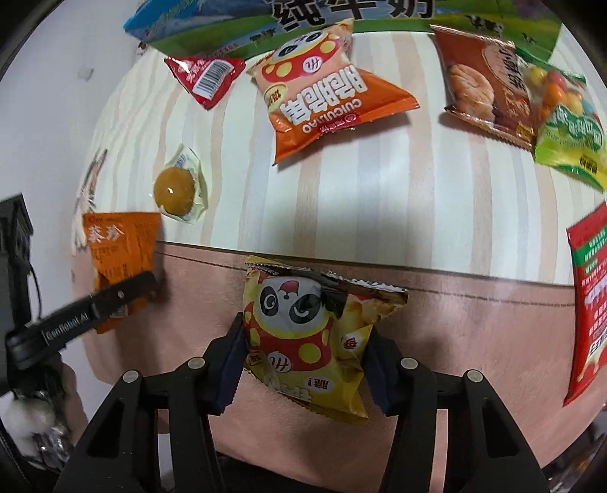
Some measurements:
[request] Need depth of the surface at (179,270) from the camera. Measure in cm. Round it. Tell me briefly.
[reply] About 17 cm.
[request] Where in the image do you see a yellow bag, and how far from the camera (in cm)?
[reply] (314,334), 9 cm
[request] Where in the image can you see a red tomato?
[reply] I'd need a view that shows the red tomato, and this one doesn't.
[request] Kindly provide the distance between the surface at (355,328) and the surface at (462,332). Measure in cm. Round it. Tell me briefly.
[reply] Best guess: 6 cm.
